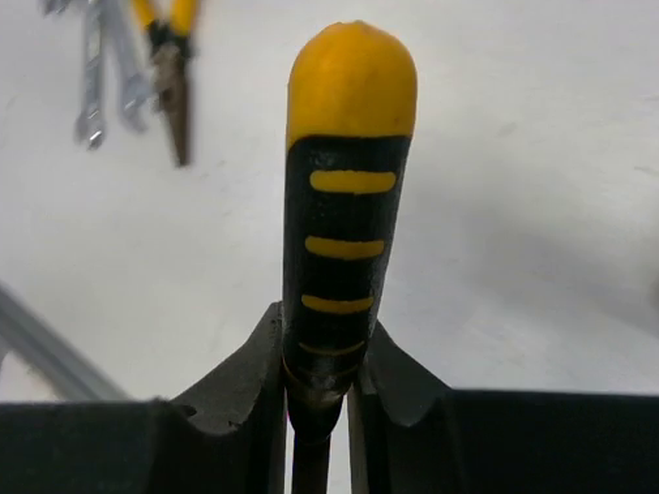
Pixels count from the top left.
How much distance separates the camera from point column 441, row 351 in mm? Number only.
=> 262
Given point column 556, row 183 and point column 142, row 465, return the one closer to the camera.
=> point column 142, row 465
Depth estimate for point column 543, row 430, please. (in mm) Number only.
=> 35
